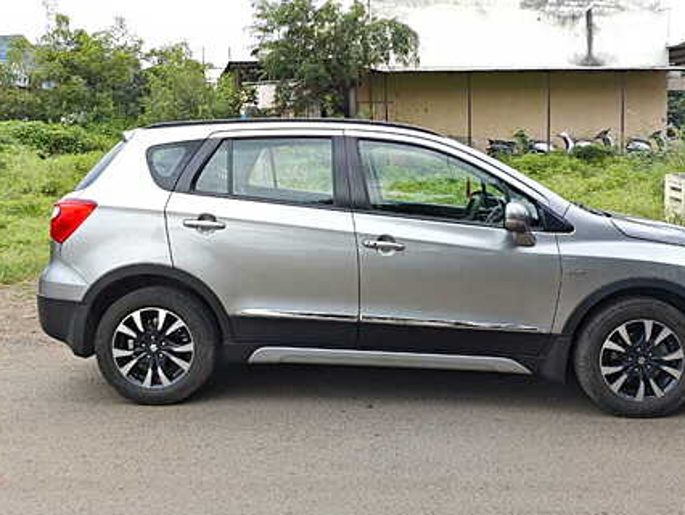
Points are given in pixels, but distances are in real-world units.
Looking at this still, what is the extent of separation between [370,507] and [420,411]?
1.37 meters

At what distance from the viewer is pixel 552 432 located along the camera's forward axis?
482 cm

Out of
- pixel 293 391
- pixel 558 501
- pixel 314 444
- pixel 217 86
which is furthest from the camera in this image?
pixel 217 86

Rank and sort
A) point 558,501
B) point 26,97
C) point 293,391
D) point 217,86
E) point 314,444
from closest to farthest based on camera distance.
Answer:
point 558,501 → point 314,444 → point 293,391 → point 217,86 → point 26,97

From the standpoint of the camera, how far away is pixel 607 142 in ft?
99.7

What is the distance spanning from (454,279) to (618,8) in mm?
31752

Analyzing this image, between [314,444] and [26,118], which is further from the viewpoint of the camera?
[26,118]

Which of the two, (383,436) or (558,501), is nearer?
(558,501)

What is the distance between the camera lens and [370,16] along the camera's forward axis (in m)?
28.8

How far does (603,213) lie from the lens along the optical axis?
551 cm

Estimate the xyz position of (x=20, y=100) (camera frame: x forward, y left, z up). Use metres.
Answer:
(40.22, 14.76, 7.20)

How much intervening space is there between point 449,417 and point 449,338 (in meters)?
0.47

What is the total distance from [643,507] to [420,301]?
1796 millimetres

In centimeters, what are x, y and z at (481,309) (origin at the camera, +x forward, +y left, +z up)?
(508, -83, -31)

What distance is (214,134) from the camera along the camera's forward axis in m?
5.49

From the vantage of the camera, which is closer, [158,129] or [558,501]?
[558,501]

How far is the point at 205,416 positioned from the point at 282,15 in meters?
23.2

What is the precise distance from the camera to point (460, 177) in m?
5.35

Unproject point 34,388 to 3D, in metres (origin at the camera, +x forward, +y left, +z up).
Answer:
(5.78, 2.01, -0.86)

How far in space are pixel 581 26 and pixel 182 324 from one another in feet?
103

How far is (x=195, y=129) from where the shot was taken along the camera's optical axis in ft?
18.2

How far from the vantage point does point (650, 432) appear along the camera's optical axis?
4805mm

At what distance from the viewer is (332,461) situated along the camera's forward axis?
14.6ft
